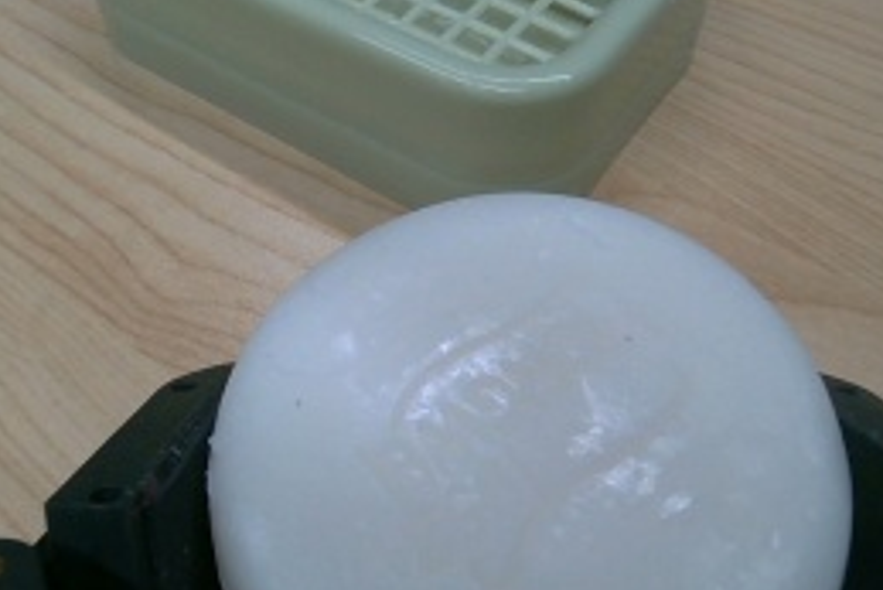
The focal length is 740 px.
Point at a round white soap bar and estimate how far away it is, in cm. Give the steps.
Pixel: (530, 479)
Edges: (213, 492), (847, 492)
Apparent size = 847 − 213 = 634 px
Actual size ≈ 6.3 cm
Distance from the camera = focal length × actual size / apparent size = 740 × 6.3 / 634 = 7.4 cm
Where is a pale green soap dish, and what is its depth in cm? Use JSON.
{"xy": [465, 86], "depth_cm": 11.8}
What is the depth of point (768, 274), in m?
0.138
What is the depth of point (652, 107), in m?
0.157
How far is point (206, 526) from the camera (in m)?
0.081
